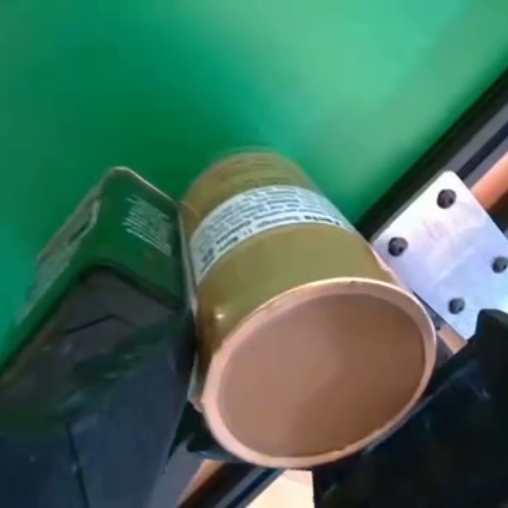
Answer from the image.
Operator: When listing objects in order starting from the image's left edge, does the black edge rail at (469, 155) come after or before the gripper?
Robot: after
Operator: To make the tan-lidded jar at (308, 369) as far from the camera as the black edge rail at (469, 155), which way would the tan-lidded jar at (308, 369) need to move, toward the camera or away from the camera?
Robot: away from the camera
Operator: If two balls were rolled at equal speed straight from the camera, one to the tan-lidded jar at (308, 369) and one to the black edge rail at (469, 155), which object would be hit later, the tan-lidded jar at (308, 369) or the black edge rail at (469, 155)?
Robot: the black edge rail
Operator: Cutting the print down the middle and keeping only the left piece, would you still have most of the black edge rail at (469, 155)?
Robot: no
